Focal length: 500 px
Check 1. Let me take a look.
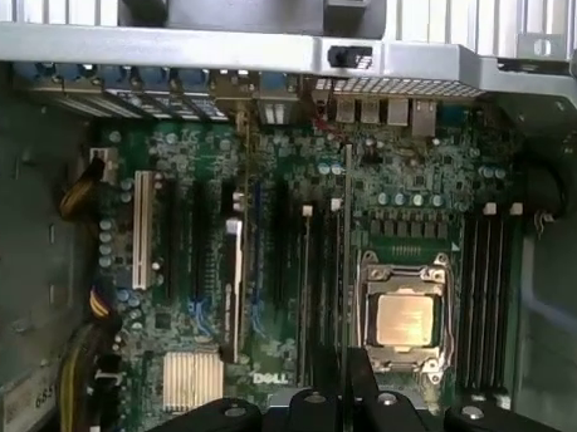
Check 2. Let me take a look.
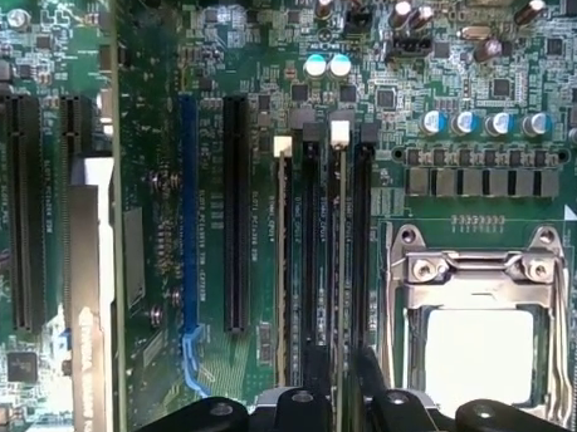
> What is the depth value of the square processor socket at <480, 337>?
About 19.2cm.
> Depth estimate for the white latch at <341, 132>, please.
About 17.4cm.
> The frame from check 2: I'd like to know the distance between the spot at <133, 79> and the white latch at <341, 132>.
About 7.4cm.
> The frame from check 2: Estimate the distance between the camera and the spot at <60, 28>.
About 19.1cm.
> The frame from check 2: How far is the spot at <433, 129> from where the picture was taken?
About 18.5cm.
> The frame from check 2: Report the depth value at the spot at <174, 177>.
About 17.2cm.
